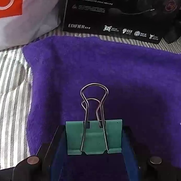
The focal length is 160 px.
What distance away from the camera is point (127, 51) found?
23.1cm

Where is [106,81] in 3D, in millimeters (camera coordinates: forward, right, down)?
(223, 23, -12)

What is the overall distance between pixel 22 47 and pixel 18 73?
0.053 m

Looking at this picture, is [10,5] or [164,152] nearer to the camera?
[10,5]

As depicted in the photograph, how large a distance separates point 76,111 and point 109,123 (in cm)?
8.5

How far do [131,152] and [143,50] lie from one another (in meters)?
0.189

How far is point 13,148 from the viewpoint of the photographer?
153 mm

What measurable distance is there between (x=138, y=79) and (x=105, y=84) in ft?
0.188

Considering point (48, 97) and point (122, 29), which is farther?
point (122, 29)

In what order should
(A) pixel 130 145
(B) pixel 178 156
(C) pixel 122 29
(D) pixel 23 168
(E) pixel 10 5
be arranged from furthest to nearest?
(C) pixel 122 29, (B) pixel 178 156, (E) pixel 10 5, (A) pixel 130 145, (D) pixel 23 168

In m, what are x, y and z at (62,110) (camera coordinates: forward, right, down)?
(0.184, -0.033, 0.023)

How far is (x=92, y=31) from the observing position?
0.278 meters

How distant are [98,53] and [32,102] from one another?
0.385 feet

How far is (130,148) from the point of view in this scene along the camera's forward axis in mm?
88

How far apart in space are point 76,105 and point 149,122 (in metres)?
0.098

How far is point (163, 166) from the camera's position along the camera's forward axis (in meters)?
0.068

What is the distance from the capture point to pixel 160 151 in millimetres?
179

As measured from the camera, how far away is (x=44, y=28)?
240mm

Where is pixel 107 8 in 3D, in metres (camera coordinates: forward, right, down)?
(0.240, 0.028, -0.137)

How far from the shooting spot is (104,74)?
228mm

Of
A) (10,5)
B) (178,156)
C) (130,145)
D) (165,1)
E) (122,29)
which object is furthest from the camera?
(122,29)

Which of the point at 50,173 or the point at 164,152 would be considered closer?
the point at 50,173

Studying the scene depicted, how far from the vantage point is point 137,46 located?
23.2cm
